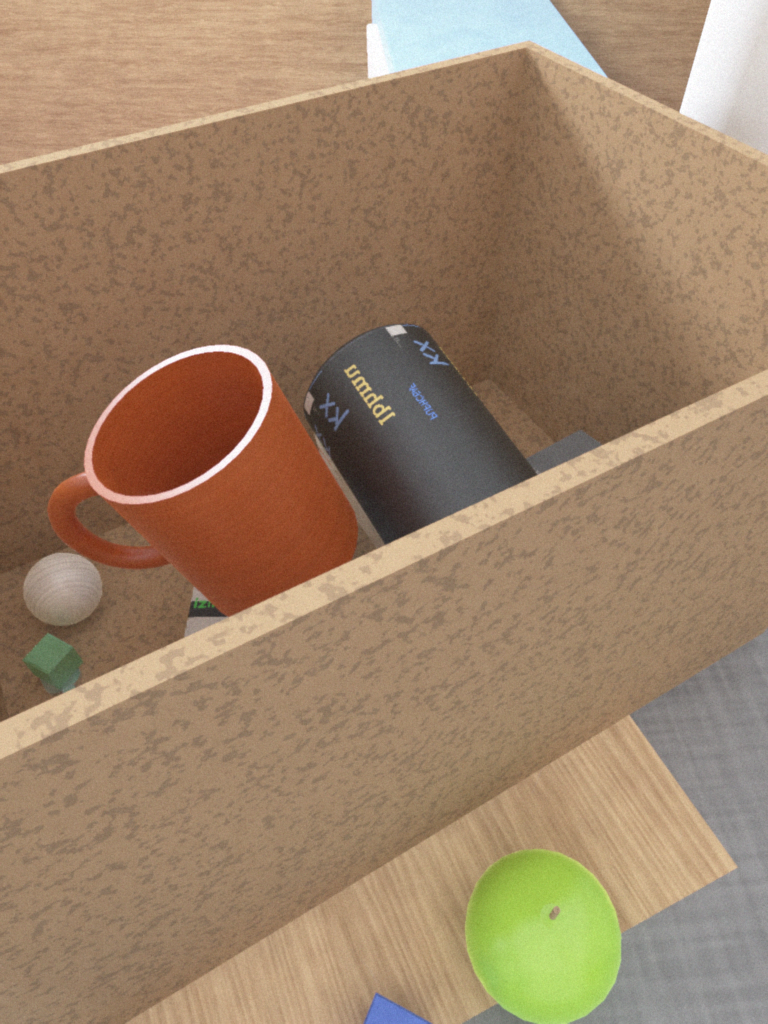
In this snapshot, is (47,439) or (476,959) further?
(47,439)

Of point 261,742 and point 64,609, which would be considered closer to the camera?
point 261,742

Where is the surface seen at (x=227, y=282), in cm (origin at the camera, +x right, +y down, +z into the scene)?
(-8.1, -11.9, 38.2)

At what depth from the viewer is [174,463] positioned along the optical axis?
1.010 feet

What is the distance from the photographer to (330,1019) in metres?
0.294

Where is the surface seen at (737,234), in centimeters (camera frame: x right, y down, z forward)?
(15.0, -11.8, 31.2)

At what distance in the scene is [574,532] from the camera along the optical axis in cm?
19.9

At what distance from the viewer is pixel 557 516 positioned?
18.8cm

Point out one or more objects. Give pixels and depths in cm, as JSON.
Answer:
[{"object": "block", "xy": [53, 660], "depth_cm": 37.4}, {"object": "mug", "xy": [227, 512], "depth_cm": 24.8}]

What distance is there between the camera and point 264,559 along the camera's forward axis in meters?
0.271

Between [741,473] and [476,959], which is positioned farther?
[476,959]

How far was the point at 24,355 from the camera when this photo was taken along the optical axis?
35.4 centimetres

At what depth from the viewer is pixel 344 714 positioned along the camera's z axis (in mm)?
203

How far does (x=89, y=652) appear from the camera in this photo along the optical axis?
401 mm

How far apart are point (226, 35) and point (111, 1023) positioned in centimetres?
257.6

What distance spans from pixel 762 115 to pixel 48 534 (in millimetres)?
429

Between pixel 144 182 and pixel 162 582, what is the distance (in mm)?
216

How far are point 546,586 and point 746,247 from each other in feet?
0.643
